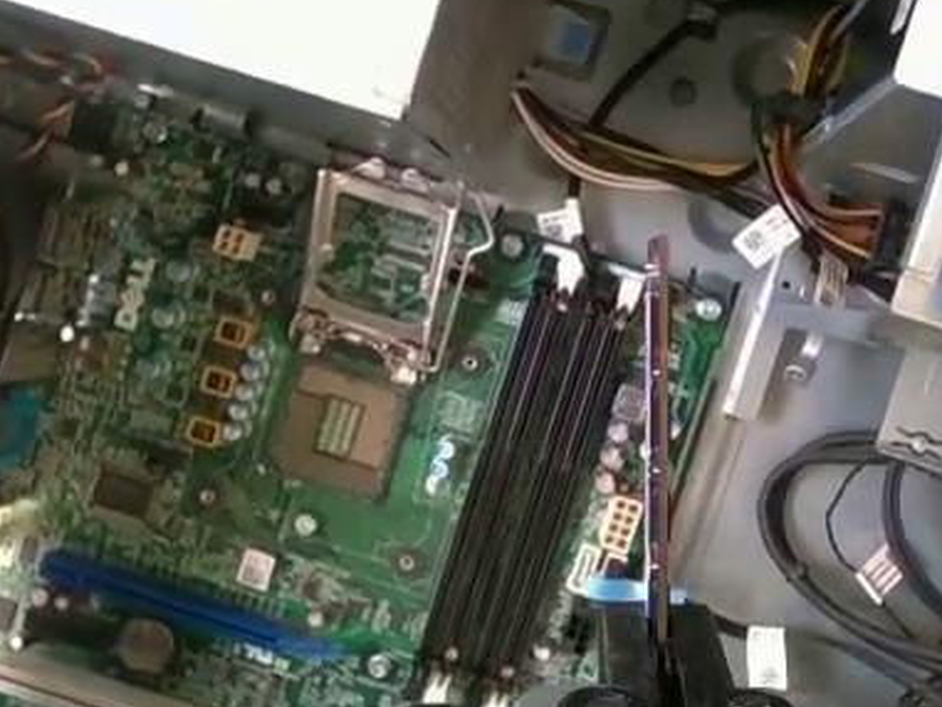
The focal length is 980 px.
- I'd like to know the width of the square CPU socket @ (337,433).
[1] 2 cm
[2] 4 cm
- [2]
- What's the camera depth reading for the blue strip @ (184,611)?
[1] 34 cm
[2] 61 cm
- [1]
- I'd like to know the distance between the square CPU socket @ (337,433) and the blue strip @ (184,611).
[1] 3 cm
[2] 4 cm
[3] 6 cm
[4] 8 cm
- [4]
